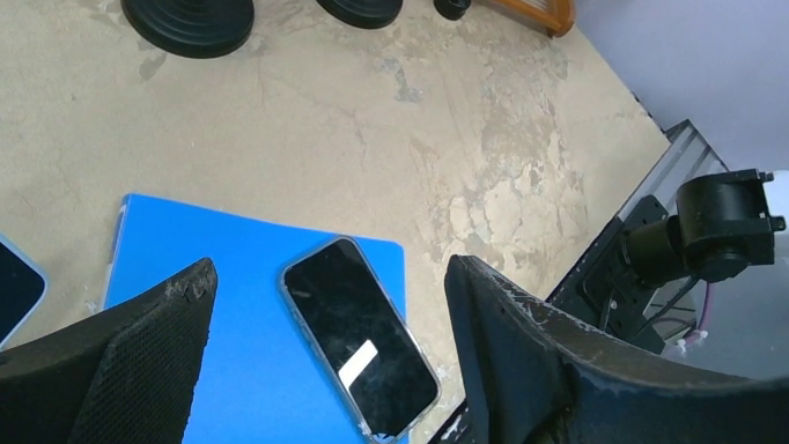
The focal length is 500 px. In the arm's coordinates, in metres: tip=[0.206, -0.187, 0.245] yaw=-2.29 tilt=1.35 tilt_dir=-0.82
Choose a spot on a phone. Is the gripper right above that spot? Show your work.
Phone: pixel (344, 311)
Spot straight below the gripper: (216, 369)
Gap right in the image ≈ 0.088 m
Gap up in the image ≈ 0.047 m
Image right, in the arm's axes = (cos(yaw), sin(yaw)) = (cos(-2.29), sin(-2.29)) = (-0.659, -0.752)
Image up, in the arm's axes = (-sin(yaw), cos(yaw)) = (0.752, -0.659)
Move = gap right × image right + gap up × image up = 0.088 × (-0.659, -0.752) + 0.047 × (0.752, -0.659) = (-0.023, -0.097) m
Goal = tip + move = (0.206, -0.187) + (-0.023, -0.097) = (0.183, -0.284) m
Length of the move = √((-0.023)² + (-0.097)²) = 0.100 m
Lined up (within 0.02 m)? 0.100 ≥ 0.02, so no
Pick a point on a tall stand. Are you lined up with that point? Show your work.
Tall stand: pixel (187, 5)
Spot straight below the gripper: (216, 369)
Gap right in the image ≈ -0.069 m
Gap up in the image ≈ 0.288 m
Image right, in the arm's axes = (cos(yaw), sin(yaw)) = (cos(-2.29), sin(-2.29)) = (-0.659, -0.752)
Image up, in the arm's axes = (-sin(yaw), cos(yaw)) = (0.752, -0.659)
Move = gap right × image right + gap up × image up = -0.069 × (-0.659, -0.752) + 0.288 × (0.752, -0.659) = (0.262, -0.138) m
Goal = tip + move = (0.206, -0.187) + (0.262, -0.138) = (0.468, -0.325) m
Length of the move = √(0.262² + (-0.138)²) = 0.296 m
Lined up (within 0.02 m)? 0.296 ≥ 0.02, so no
